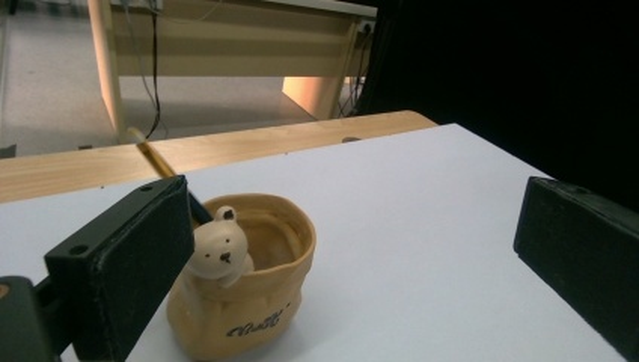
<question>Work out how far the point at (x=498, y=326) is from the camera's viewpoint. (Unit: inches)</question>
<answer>10.5 in</answer>
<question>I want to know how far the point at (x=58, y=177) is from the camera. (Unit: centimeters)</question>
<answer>32.4 cm</answer>
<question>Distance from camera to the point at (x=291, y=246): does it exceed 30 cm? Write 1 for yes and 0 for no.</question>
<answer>0</answer>
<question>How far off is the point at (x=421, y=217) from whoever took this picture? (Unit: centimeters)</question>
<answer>36.6 cm</answer>
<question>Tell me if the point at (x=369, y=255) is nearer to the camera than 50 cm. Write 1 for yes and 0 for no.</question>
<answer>1</answer>
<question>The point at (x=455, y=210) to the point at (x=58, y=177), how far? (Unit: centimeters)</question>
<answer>43.3 cm</answer>
